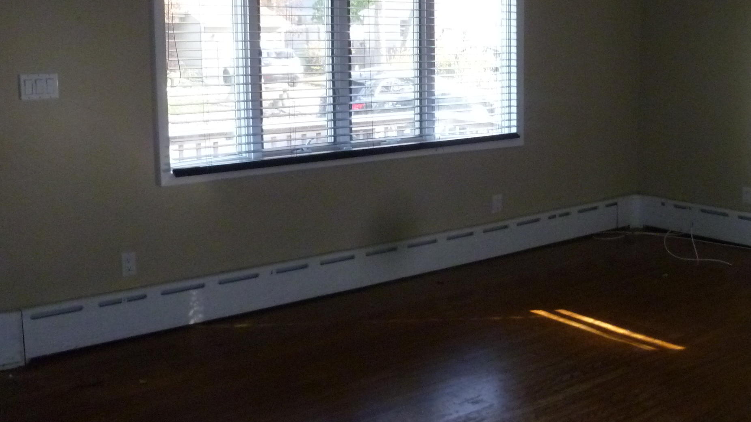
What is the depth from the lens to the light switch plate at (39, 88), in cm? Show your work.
Edges: (19, 86), (58, 86)
Physical size across the line of sight ≈ 17.5 cm
Size in pixels = 58 - 19 = 39 px
Focal length ≈ 840 px
Distance = focal length * physical size / size in pixels = 840 * 17.5 / 39 = 376.9 cm
